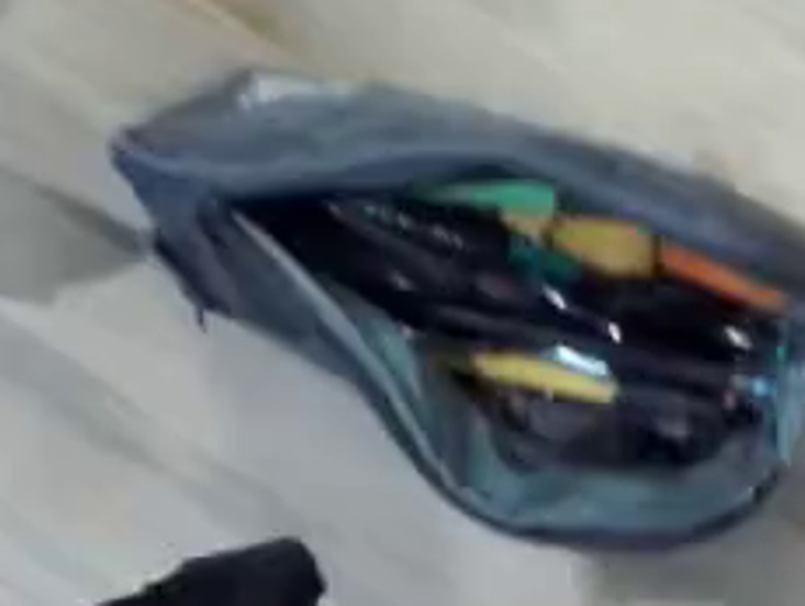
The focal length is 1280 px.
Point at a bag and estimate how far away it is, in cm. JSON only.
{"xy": [477, 310], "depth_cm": 41.0}
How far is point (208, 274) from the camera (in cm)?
39.3
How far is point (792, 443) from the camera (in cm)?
39.4
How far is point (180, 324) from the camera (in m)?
0.46
